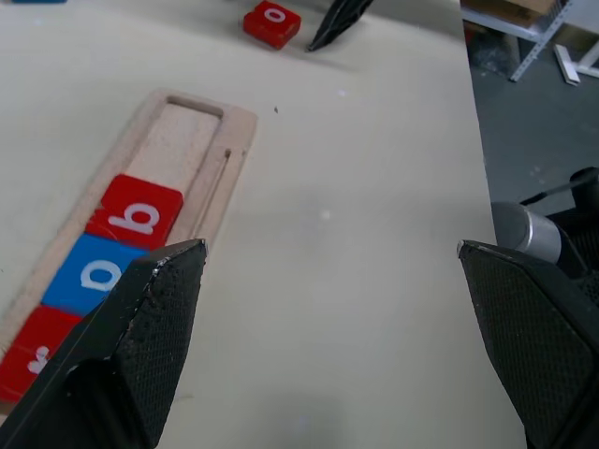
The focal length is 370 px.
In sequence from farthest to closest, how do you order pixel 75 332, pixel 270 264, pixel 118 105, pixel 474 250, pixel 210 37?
pixel 210 37
pixel 118 105
pixel 270 264
pixel 474 250
pixel 75 332

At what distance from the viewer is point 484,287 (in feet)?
0.293

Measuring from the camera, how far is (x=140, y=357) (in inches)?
2.50

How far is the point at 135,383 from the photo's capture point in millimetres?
62

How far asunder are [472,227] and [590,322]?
14.0cm

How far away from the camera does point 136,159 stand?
0.181 m

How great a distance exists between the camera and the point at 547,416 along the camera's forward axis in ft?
0.217

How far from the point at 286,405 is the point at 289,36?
228 millimetres

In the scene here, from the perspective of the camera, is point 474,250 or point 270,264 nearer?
point 474,250

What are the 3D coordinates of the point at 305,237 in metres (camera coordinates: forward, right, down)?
(0.174, 0.003, 0.005)

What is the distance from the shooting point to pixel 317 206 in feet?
0.603

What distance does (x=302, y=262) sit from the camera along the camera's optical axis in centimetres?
16.8

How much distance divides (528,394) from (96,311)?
0.271 feet

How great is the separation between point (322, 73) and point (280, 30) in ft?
0.135

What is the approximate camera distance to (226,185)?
18.0 cm

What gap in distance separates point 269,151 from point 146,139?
6.3 centimetres

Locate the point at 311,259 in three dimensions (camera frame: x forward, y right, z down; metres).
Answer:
(0.169, 0.006, 0.015)

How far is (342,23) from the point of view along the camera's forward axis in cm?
25.6

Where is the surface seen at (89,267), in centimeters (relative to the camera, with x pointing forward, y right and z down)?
(14.3, -8.1, 1.6)

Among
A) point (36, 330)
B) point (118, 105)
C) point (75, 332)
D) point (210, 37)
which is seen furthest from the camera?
point (210, 37)

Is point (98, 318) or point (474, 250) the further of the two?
point (474, 250)

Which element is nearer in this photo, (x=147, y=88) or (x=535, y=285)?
(x=535, y=285)
